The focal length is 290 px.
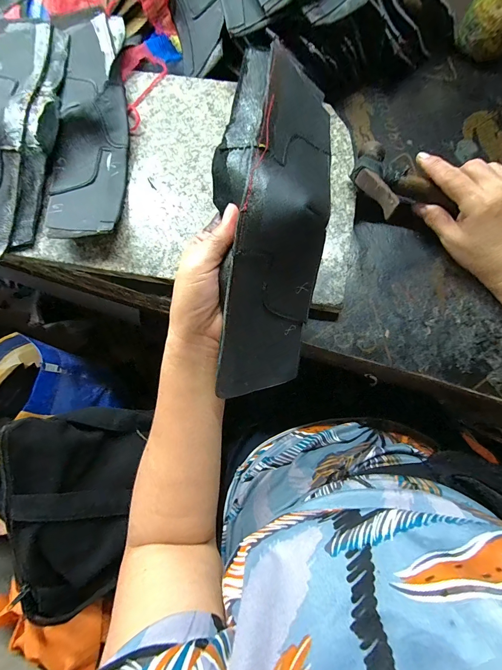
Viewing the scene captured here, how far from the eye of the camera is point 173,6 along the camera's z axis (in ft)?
1.301

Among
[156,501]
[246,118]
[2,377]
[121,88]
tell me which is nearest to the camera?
[246,118]

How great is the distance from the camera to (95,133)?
1.104 feet

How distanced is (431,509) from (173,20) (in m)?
0.665

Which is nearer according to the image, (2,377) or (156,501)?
(156,501)

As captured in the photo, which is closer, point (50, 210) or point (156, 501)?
point (156, 501)

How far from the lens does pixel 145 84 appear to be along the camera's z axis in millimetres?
370

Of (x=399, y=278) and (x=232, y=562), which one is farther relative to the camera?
(x=399, y=278)

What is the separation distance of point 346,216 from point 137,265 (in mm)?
235

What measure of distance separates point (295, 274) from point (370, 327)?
117mm

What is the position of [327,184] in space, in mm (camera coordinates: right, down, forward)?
(67, -134, 258)

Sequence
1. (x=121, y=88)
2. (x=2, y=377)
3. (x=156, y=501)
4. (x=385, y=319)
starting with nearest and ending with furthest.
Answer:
(x=156, y=501) < (x=385, y=319) < (x=121, y=88) < (x=2, y=377)

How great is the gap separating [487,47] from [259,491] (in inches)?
24.25

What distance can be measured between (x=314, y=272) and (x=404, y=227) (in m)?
0.160

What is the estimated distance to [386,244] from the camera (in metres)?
0.333

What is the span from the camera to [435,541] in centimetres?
21.4

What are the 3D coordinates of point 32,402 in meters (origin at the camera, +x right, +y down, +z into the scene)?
(-0.281, 0.086, 0.373)

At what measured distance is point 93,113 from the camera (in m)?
0.326

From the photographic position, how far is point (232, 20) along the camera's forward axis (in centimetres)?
32.2

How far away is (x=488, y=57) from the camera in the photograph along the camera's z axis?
1.199ft

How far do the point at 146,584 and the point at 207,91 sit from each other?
50.8 cm

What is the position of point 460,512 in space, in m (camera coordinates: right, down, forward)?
(0.184, 0.156, 0.256)

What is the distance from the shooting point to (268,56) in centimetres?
24.8
